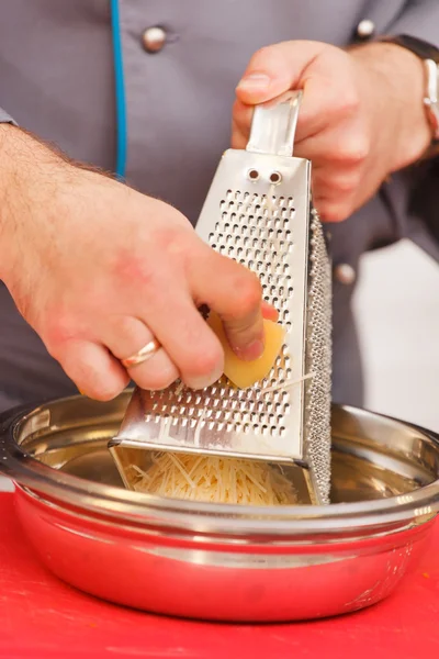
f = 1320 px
**Question:** the camera and the metal cheese grater more than 0.35 m apart?
Options: Yes | No
**Answer:** Yes

**Question:** What's the camera's distance to the piece of yellow cheese?
Options: 0.723 m | 0.420 m | 1.244 m | 2.140 m
**Answer:** 0.723 m

**Question:** From this vantage point, how far off is pixel (x=103, y=384)?
Options: 0.681 m | 1.433 m | 3.015 m | 6.343 m
**Answer:** 0.681 m

